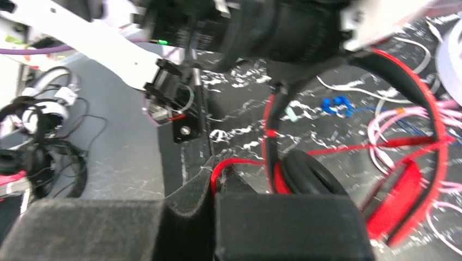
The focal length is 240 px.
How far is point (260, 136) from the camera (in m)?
0.472
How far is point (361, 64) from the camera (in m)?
0.216
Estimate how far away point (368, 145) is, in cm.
40.0
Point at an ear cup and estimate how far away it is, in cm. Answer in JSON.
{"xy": [10, 156], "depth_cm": 57.2}
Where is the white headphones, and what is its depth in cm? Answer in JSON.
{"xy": [52, 105], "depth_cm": 62.2}
